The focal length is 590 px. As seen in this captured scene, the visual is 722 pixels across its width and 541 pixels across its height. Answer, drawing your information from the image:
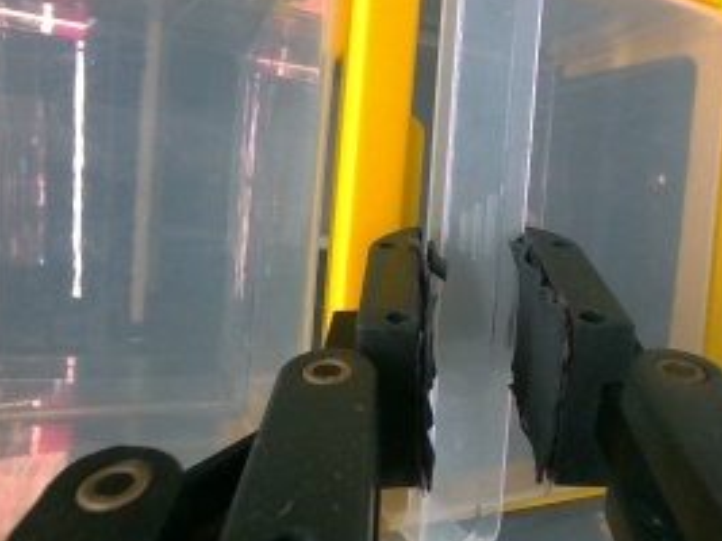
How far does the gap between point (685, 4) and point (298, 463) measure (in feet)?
0.44

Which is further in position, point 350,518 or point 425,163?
point 425,163

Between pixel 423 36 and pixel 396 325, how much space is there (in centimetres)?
4.8

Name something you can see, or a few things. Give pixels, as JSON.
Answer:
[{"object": "clear drawer", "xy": [488, 206]}]

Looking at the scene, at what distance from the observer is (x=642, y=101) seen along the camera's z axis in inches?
5.14

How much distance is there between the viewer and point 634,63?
12.8cm

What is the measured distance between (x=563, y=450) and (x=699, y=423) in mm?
23

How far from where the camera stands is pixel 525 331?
0.09 metres

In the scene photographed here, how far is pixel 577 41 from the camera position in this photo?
12.3 cm

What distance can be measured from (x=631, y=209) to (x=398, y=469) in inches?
3.49

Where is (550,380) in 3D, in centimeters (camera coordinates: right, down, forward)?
(2.6, 1.5, 7.9)

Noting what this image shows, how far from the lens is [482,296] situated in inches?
3.72

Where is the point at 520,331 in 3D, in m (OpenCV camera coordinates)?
(0.026, 0.010, 0.093)

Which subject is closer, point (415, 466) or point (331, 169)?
point (415, 466)

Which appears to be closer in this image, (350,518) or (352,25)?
(350,518)

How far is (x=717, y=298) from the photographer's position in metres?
0.14

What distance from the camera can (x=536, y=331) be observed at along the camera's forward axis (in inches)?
3.39

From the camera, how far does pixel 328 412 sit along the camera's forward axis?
0.07 metres
